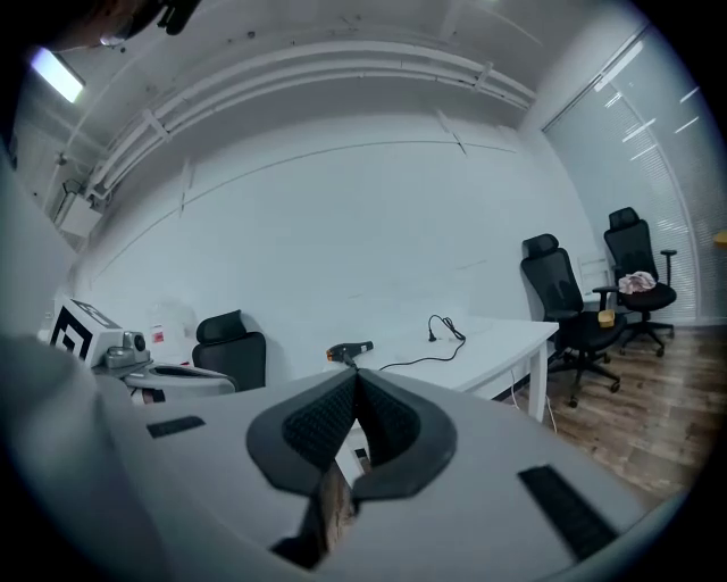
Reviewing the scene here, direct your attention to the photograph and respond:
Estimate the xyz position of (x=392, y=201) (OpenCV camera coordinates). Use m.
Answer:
(0.198, -0.566, 1.061)

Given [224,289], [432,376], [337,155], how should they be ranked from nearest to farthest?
1. [432,376]
2. [224,289]
3. [337,155]

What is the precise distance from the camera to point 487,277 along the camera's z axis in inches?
41.06

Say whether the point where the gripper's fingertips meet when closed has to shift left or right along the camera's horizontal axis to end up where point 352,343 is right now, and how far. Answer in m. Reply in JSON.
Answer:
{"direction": "left", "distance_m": 0.043}

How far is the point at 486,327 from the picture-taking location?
2.198 feet

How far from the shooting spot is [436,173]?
1.12m

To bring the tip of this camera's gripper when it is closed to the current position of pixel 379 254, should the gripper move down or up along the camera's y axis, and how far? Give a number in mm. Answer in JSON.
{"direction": "up", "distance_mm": 251}

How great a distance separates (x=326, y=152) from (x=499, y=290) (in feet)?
5.30

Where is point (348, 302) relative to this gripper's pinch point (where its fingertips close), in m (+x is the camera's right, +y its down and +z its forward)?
(-0.076, 0.038, 0.869)

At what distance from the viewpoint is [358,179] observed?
41.98 inches

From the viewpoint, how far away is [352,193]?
1050 mm

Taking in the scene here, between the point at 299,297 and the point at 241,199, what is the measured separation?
855 mm

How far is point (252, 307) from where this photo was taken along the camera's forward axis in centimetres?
93.9

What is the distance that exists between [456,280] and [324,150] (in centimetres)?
133.1

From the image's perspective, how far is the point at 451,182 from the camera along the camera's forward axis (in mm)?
1114

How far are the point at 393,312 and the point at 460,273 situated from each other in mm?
521

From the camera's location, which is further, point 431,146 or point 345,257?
point 431,146

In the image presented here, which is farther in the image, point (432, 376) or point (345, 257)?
point (345, 257)

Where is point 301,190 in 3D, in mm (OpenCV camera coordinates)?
(-411, -652, 1034)

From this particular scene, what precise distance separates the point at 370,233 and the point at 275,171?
0.87 meters

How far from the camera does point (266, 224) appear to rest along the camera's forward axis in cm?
99.6

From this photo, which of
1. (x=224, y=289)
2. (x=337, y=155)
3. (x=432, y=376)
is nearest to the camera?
(x=432, y=376)

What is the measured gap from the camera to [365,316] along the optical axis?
972mm

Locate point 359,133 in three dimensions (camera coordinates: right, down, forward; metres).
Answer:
(-0.024, -1.248, 1.121)

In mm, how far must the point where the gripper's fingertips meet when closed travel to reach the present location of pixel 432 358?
569

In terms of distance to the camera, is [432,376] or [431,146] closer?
[432,376]

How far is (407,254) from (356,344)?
613 mm
